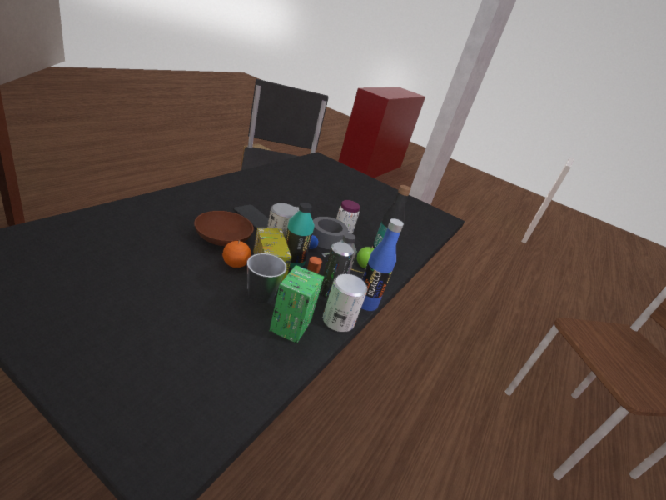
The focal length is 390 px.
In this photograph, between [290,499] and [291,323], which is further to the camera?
[290,499]

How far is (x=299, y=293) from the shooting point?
741 millimetres

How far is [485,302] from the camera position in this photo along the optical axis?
2.447 metres

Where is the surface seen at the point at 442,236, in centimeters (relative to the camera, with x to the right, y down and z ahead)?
(39.1, -4.9, 140.1)

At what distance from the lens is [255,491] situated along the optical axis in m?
1.215

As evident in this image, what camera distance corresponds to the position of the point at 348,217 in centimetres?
118.9

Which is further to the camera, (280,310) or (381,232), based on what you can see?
(381,232)

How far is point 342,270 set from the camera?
0.903 metres

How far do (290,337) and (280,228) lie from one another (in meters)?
0.323

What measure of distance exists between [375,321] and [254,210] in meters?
1.066

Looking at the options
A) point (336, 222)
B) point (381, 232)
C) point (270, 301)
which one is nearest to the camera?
point (270, 301)

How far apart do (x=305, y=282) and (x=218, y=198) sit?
59.4 cm

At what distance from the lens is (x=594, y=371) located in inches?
55.40

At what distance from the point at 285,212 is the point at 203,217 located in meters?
0.229

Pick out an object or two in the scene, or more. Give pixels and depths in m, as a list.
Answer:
- phone (252, 216): 1.171 m
- bowl (223, 227): 1.086 m
- can (335, 265): 0.895 m
- cup (263, 284): 0.835 m

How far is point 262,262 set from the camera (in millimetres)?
894

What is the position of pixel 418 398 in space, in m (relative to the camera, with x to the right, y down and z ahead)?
(0.364, 0.634, 1.676)

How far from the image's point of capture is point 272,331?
807mm
